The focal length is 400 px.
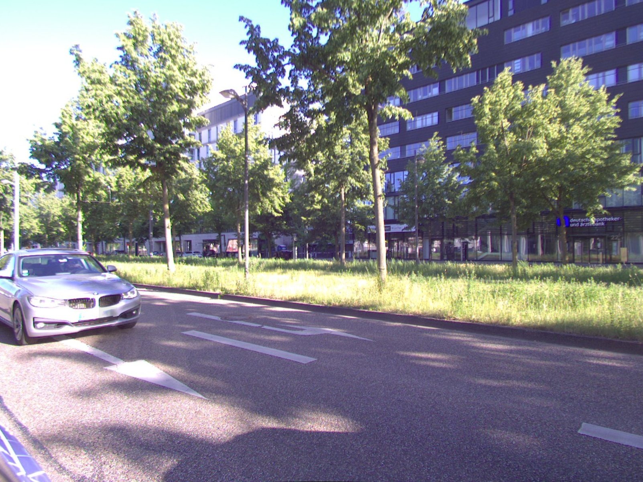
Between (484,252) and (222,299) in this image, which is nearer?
(222,299)

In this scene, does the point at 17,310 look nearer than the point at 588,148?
Yes

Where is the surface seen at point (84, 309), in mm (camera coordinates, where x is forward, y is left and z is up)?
(6707, 3952, -1110)

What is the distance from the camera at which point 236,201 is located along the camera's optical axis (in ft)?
98.1

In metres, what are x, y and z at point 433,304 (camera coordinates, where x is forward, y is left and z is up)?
(7.93, -2.23, -1.23)

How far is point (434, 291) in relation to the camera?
35.1 feet

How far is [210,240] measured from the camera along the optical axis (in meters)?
77.7

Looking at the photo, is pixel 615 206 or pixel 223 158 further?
pixel 615 206

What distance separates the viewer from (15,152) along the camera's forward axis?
36838mm

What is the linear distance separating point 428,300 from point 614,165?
22.1m

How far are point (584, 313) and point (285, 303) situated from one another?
6.09 m

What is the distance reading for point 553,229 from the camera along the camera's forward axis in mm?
43500

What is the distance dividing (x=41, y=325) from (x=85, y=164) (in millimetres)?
19327

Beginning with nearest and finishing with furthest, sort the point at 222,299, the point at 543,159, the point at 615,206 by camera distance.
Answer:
the point at 222,299 → the point at 543,159 → the point at 615,206

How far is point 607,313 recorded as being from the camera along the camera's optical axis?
6.65m

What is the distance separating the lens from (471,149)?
712 inches

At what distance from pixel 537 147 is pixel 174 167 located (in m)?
15.2

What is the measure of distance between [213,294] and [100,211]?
44.8m

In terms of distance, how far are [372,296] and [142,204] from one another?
1623 inches

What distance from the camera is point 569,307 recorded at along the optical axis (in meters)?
7.18

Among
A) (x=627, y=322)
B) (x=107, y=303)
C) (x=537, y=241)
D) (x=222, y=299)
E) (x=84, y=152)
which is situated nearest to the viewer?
(x=627, y=322)

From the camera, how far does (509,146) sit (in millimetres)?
18001

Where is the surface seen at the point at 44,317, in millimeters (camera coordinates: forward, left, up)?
(6342, 4383, -1173)
